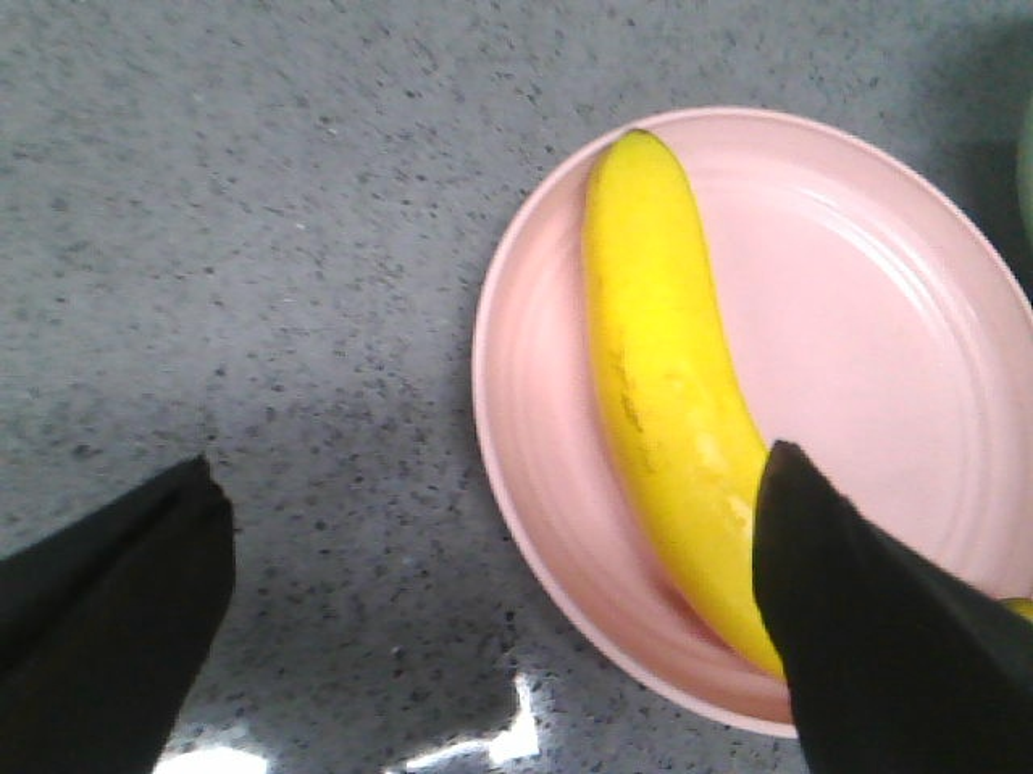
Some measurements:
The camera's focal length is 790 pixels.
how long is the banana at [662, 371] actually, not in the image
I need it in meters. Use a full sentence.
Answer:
The overall length of the banana at [662, 371] works out to 0.151 m.
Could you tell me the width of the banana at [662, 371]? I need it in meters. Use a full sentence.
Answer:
From the image, the width of the banana at [662, 371] is estimated at 0.040 m.
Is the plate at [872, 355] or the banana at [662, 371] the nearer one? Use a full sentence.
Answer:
Comparing the plate at [872, 355] and the banana at [662, 371], the smaller distance from the camera belongs to the banana.
